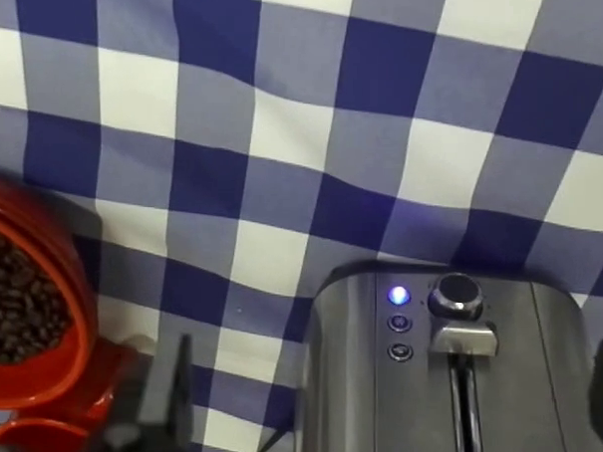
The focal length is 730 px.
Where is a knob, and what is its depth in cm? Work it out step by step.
Location: (457, 295)
Edge pixels: (429, 292), (483, 299)
Apparent span = sqrt((483 - 429)^2 + (299 - 292)^2) = 54 px
Real span: about 2.6 cm
Depth = focal length * real span / apparent span = 730 * 2.6 / 54 = 35.1 cm
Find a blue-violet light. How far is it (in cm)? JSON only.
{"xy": [399, 295], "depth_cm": 37.8}
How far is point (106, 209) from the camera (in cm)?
41.6
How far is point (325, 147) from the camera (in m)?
0.372
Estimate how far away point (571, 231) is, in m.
0.381
